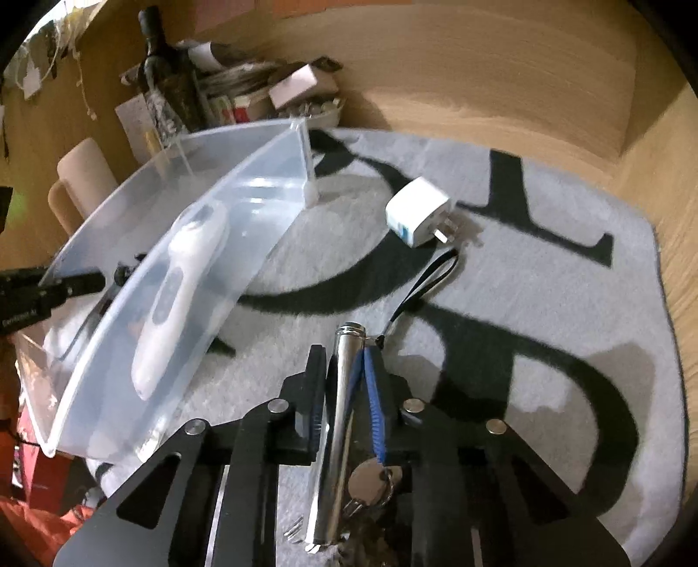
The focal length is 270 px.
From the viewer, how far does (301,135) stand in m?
0.178

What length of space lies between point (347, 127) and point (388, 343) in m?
0.363

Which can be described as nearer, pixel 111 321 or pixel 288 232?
pixel 111 321

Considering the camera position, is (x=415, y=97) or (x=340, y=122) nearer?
(x=415, y=97)

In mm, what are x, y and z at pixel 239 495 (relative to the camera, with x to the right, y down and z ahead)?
(-23, 46, 44)

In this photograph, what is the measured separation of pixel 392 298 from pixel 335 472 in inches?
4.10

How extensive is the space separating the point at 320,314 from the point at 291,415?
0.277ft

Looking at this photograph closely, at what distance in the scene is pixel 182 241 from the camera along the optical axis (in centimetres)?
11.1

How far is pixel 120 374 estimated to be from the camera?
3.40 inches

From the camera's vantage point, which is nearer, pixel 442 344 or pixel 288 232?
pixel 442 344

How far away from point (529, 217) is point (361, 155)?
0.186 metres

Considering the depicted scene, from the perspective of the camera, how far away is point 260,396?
13.0 cm

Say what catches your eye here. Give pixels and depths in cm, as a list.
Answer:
- grey mat (545,279): 15.2 cm
- silver flashlight (338,419): 9.7 cm

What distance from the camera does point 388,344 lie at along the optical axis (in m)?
0.142

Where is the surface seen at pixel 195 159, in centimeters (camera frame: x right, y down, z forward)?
(-15.6, -13.8, 23.3)

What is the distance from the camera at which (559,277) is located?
152 mm

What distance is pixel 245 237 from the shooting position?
16.2 cm

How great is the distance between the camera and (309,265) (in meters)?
0.184
